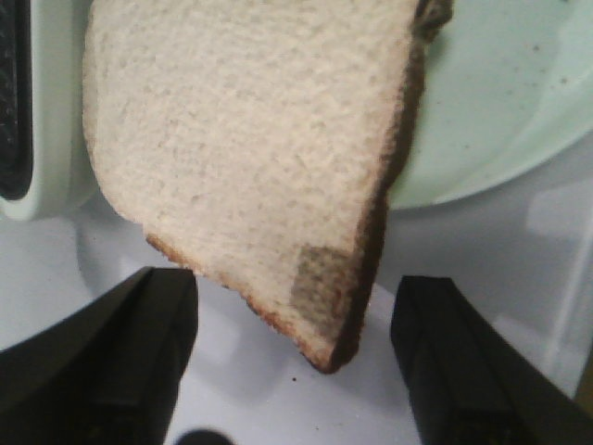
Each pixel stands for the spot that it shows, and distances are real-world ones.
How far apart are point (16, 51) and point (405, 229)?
0.162 meters

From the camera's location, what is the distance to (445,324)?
9.2 cm

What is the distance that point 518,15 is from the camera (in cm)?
12.6

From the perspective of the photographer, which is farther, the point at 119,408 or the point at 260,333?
the point at 260,333

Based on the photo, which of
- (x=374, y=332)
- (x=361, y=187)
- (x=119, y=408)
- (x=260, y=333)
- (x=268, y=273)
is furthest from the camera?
(x=260, y=333)

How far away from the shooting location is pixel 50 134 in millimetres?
188

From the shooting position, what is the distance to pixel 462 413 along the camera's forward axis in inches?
2.82

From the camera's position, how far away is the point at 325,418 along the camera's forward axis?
193 mm

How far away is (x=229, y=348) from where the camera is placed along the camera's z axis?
22.3 cm

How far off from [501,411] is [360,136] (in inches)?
2.86

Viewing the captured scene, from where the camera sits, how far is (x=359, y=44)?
0.118 m

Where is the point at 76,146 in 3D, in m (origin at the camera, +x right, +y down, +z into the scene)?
(-0.096, -0.024, 0.199)

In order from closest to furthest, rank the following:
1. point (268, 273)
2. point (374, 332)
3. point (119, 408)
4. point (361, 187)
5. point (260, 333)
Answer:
point (119, 408) → point (361, 187) → point (268, 273) → point (374, 332) → point (260, 333)

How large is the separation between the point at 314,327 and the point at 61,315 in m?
0.252

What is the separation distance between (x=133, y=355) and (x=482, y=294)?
11.0 cm

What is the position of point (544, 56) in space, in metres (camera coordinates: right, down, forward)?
(0.066, -0.039, 0.123)

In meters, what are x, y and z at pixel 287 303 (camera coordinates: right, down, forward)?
(-0.003, 0.033, 0.145)

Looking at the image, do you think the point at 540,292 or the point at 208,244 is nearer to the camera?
the point at 540,292

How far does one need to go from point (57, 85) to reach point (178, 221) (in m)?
0.077

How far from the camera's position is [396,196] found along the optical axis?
0.139 m

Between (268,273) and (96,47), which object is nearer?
(268,273)

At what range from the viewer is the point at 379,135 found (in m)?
0.119
